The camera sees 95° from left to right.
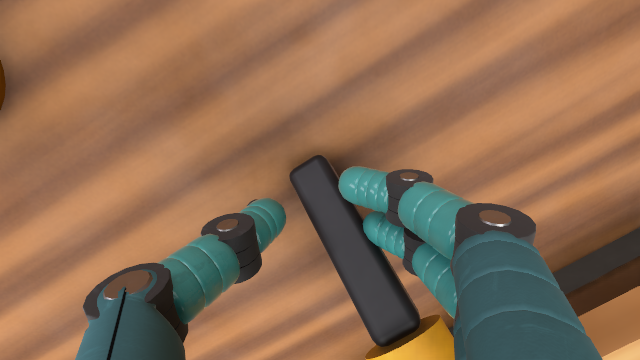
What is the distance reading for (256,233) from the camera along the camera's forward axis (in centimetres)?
10.7

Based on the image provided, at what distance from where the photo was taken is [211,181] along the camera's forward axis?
15.5 cm

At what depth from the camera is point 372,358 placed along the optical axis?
114mm

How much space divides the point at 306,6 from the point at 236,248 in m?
0.107

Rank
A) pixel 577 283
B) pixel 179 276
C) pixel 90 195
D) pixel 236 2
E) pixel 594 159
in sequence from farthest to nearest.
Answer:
pixel 577 283 > pixel 594 159 > pixel 90 195 > pixel 236 2 > pixel 179 276

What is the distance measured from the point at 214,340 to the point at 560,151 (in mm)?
245

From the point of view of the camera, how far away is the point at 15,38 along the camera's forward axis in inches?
4.81

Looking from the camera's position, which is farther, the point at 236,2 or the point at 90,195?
the point at 90,195

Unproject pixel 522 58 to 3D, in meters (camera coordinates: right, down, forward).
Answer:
(0.103, -0.062, 0.150)

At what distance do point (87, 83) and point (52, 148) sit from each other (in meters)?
0.037

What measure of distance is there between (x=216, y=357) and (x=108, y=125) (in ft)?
0.530

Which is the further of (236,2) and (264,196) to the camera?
(264,196)

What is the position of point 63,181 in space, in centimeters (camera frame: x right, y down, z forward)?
(-12.6, 0.1, 14.6)

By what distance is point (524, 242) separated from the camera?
0.215ft

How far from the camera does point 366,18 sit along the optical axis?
0.443 ft

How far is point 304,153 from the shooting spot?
155 mm

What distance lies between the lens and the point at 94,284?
0.169 m

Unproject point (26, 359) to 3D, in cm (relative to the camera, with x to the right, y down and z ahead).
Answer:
(-18.2, 11.1, 18.3)

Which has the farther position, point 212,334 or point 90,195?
point 212,334

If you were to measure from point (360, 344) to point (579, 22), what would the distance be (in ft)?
0.755

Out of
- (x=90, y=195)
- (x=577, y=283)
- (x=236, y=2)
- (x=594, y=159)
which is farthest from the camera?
(x=577, y=283)

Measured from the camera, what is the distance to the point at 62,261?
162mm

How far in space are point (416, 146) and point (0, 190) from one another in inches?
8.27
